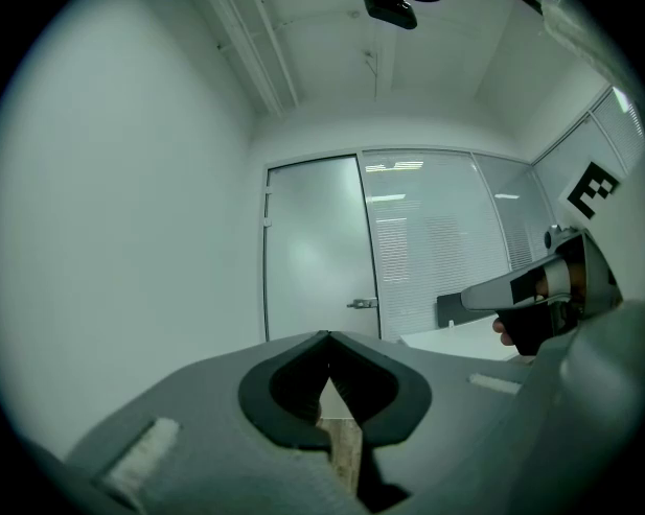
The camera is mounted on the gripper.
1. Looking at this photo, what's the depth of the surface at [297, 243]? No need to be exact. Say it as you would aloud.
one hundred twenty-four centimetres
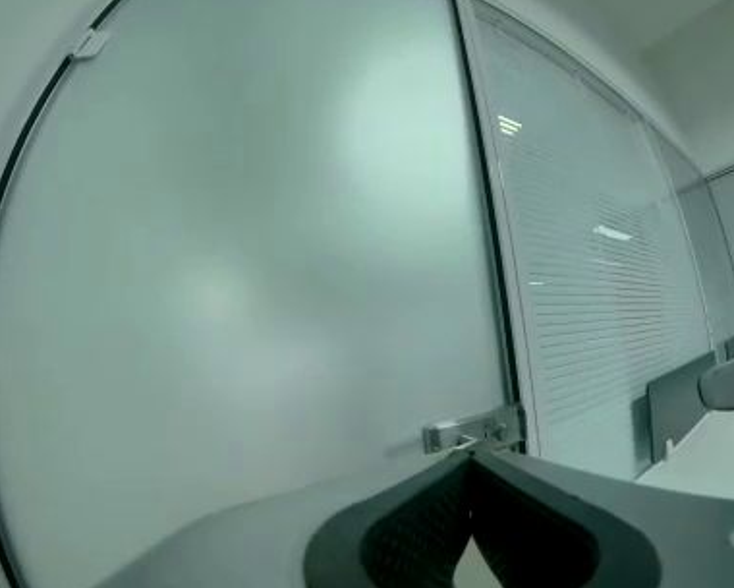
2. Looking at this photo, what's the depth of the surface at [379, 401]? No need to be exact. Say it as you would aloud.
forty centimetres
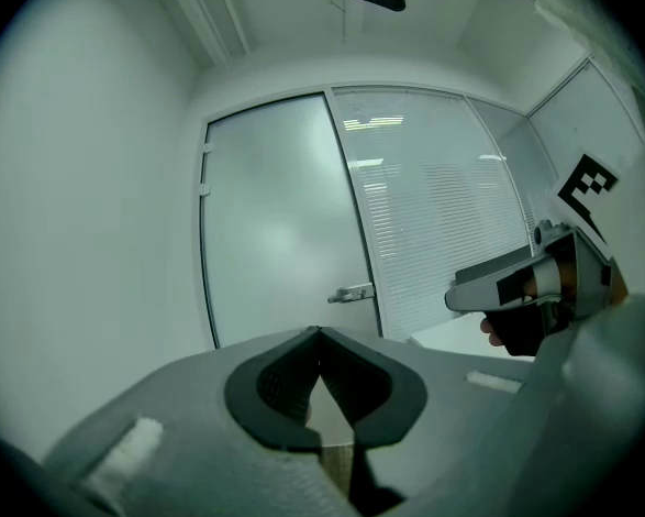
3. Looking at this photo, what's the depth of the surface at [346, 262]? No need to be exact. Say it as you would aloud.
seventy-eight centimetres
